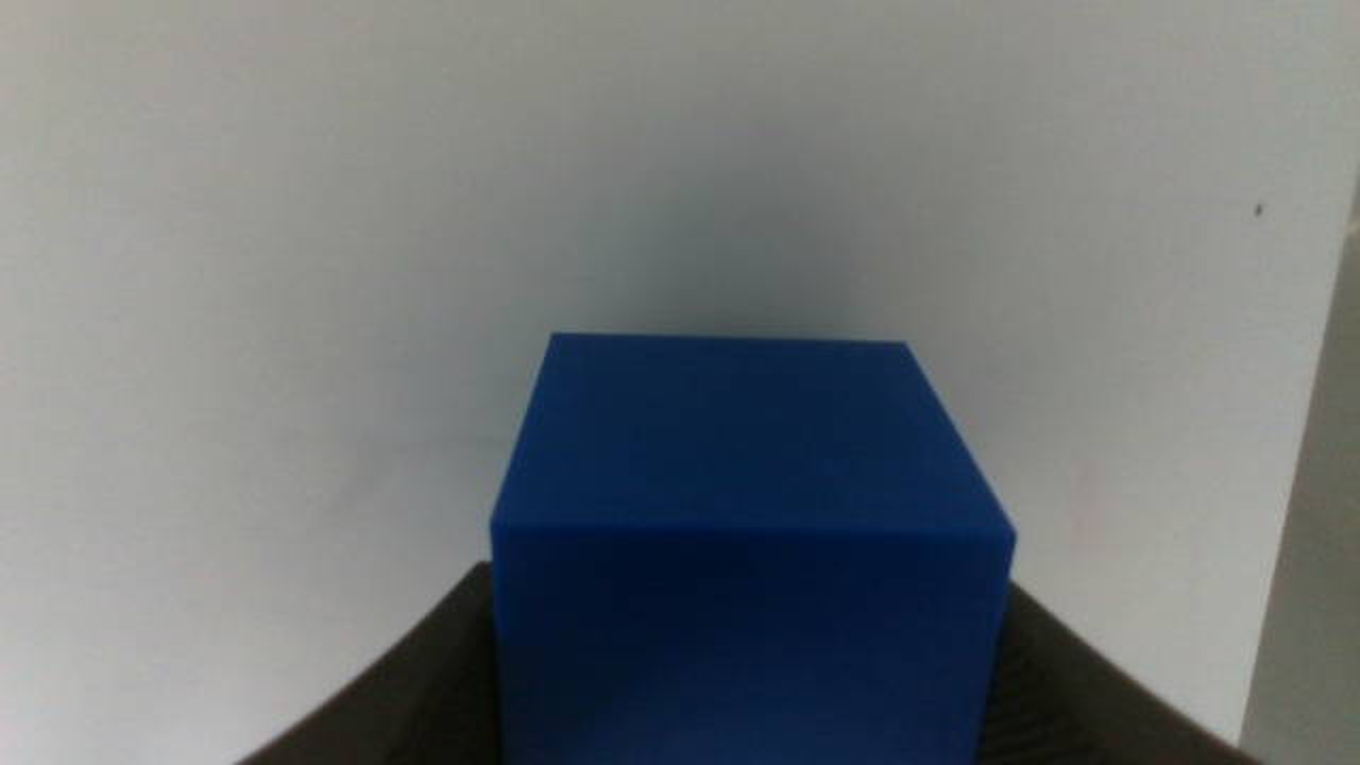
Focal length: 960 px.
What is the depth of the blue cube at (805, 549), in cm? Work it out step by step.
True size: about 5.3 cm
Endpoints: (491, 549), (1012, 549)
Size in pixels = 1012 - 491 = 521 px
Depth = focal length * true size / size in pixels = 960 * 5.3 / 521 = 9.8 cm
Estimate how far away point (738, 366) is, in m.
0.134
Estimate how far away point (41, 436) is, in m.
0.176
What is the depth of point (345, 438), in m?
0.176
